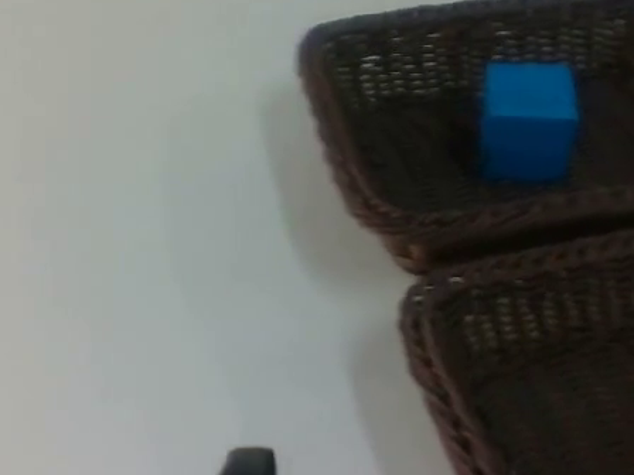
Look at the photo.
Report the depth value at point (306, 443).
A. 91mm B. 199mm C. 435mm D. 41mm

C

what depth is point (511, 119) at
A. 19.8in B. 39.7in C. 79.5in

A

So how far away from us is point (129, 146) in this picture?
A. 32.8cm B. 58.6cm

B

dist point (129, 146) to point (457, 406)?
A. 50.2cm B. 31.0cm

B

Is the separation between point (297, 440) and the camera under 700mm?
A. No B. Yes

B

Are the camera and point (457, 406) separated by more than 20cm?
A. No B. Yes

B

